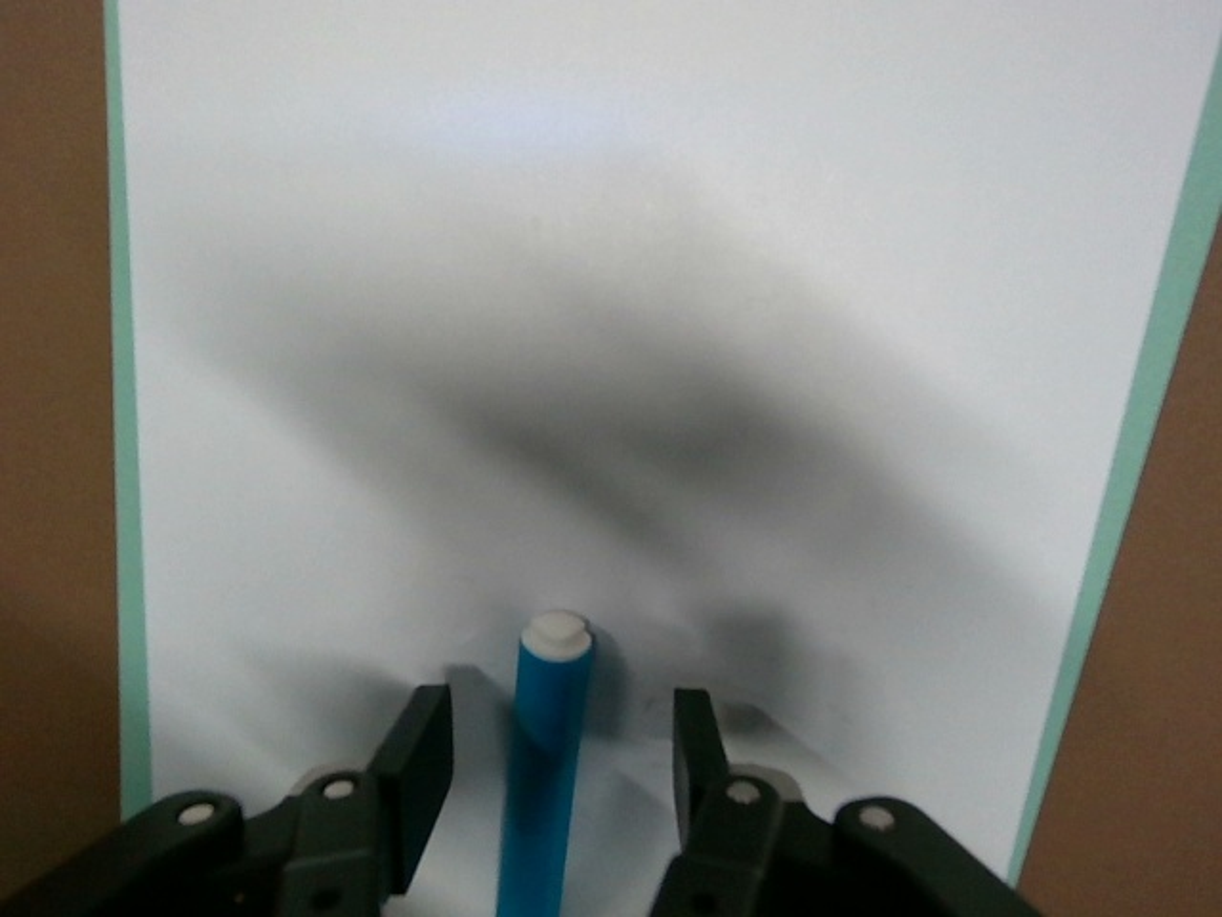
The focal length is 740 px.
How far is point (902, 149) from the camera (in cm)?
14.4
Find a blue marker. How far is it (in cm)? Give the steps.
Position in the image: (558, 640)
Opposite edges: (510, 762), (575, 767)
Apparent span = √((575 - 510)² + (767 - 762)²) = 65 px
Physical span ≈ 1.5 cm
Distance from the camera = focal length · physical span / apparent span = 740 · 1.5 / 65 = 17.1 cm
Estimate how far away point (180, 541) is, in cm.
17.0
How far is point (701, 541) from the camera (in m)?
0.163
